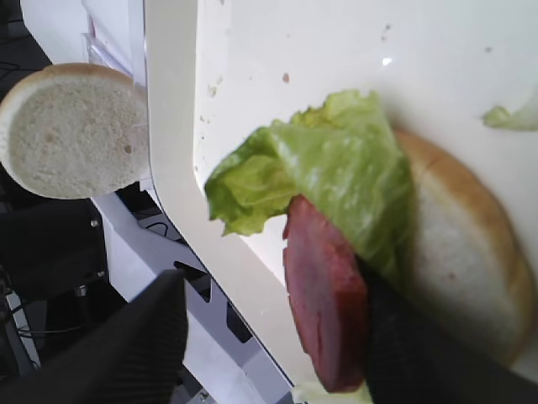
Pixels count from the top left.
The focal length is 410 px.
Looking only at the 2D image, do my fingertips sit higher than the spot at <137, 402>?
Yes

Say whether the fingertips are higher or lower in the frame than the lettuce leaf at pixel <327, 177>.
Lower

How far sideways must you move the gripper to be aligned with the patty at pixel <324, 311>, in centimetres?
Right by 1.5 cm

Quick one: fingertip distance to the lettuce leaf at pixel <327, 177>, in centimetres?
4.2 cm

